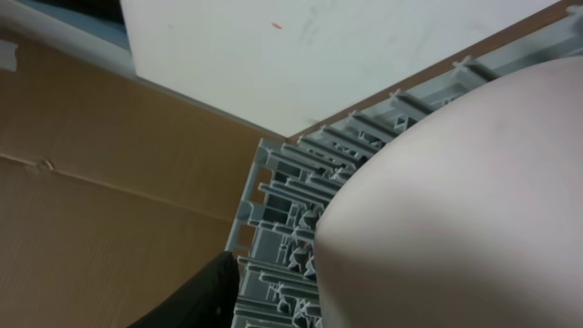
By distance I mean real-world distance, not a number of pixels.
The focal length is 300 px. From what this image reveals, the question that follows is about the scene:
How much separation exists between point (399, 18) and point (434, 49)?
0.178 ft

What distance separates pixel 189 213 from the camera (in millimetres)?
594

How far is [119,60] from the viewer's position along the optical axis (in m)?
0.57

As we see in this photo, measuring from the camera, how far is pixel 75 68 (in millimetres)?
541

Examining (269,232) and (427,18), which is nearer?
(427,18)

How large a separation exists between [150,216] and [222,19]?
0.39 m

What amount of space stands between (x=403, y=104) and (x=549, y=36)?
4.62 inches

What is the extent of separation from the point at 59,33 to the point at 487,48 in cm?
67.5

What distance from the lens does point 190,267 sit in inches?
22.95

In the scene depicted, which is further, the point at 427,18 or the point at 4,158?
the point at 4,158

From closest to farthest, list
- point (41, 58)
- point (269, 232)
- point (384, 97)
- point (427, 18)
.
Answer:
point (427, 18) < point (384, 97) < point (269, 232) < point (41, 58)

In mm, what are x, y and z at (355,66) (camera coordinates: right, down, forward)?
(76, -121, 366)

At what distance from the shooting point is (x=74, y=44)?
0.54m

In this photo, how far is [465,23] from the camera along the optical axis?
25.9 cm

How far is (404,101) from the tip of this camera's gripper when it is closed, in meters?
0.24

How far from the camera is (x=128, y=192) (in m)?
0.55

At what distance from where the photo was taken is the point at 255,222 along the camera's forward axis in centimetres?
46.7

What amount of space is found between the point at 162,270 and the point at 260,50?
44.3 centimetres

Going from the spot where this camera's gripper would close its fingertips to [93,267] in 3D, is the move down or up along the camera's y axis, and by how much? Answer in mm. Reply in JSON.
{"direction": "down", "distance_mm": 149}

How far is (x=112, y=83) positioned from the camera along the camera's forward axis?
56.3 cm

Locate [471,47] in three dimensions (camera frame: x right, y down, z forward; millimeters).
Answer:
(169, -111, 279)

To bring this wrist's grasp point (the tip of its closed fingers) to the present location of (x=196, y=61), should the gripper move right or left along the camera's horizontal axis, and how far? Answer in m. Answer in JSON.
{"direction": "left", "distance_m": 0.156}

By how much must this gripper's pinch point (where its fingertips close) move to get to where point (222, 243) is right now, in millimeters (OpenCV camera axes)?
(-147, 130, 517)

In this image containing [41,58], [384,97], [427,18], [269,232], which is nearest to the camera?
[427,18]

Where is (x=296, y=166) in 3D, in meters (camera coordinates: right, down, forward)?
(0.004, 0.003, 0.475)

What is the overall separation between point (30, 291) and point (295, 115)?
1.755ft
